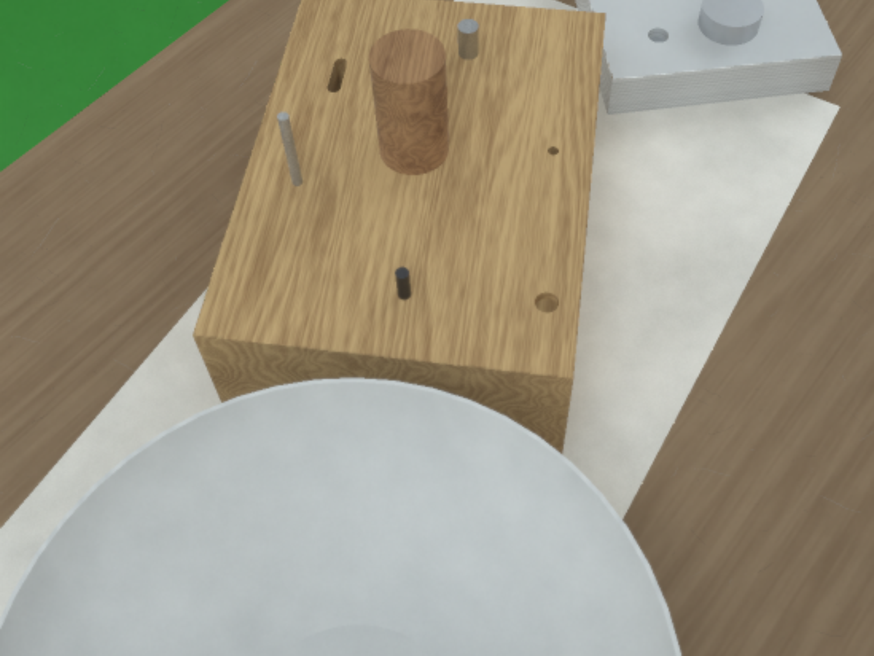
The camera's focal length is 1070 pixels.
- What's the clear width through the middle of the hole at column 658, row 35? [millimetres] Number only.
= 12
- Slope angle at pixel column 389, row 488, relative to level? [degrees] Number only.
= 49
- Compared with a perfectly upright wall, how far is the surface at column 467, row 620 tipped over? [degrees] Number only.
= 52
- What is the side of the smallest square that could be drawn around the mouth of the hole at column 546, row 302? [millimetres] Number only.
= 10
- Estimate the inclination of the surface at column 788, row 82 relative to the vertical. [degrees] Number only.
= 0
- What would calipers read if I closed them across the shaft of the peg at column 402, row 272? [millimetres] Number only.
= 6
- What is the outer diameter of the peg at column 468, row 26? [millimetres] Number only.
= 10
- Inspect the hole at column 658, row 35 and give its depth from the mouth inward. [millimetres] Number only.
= 7
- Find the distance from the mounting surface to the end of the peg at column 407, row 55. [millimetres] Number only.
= 59
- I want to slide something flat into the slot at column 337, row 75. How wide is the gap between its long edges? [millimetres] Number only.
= 7
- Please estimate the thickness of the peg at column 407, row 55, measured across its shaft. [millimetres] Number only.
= 33
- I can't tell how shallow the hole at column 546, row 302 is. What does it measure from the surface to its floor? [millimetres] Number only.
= 5
